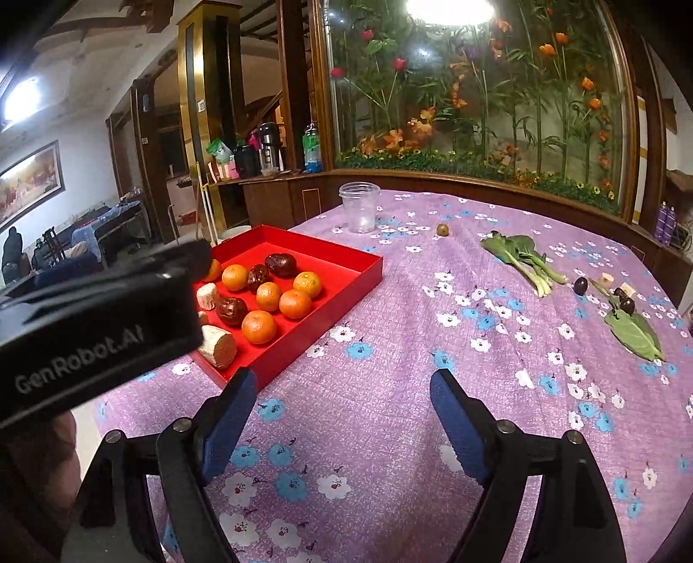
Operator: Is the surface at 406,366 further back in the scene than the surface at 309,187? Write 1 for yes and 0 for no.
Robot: 0
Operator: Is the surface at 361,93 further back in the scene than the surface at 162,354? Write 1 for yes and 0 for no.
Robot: 1
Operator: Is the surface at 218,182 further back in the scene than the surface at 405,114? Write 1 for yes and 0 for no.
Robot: 1
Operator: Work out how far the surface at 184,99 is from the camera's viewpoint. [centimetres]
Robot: 149.5
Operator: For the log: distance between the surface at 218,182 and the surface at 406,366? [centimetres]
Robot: 206.9
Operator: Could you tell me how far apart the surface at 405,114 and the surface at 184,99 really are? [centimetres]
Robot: 188.4
